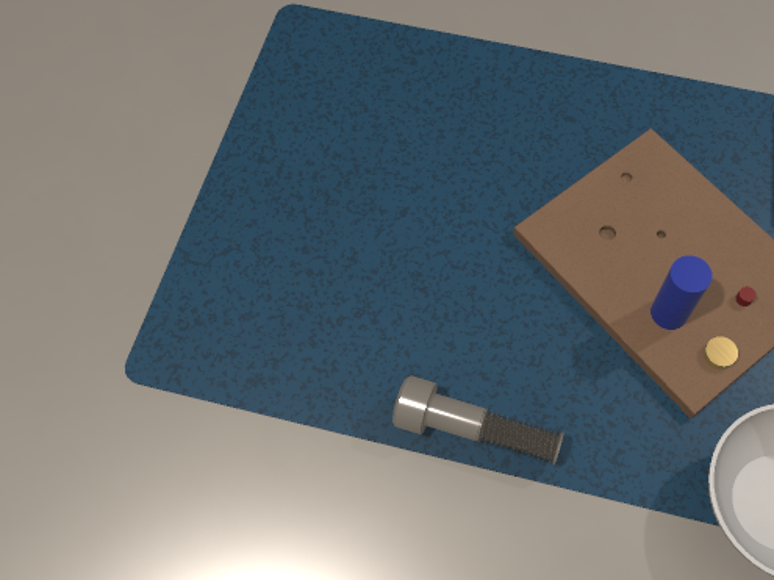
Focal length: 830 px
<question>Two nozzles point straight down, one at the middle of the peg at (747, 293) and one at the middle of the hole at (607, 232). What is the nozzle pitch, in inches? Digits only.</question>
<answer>4</answer>
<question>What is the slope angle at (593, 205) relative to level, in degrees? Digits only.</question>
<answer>0</answer>
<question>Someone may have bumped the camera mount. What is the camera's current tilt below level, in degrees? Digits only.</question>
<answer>64</answer>
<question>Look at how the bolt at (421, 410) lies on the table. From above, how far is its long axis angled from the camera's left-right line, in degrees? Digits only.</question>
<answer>20</answer>
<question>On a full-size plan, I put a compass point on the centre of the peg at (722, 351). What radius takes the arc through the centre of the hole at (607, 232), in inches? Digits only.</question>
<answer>4</answer>
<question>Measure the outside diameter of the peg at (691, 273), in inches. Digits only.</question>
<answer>1</answer>
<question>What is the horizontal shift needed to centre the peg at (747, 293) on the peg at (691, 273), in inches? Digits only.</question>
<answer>2</answer>
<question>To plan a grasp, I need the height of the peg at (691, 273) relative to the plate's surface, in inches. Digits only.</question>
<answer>2</answer>
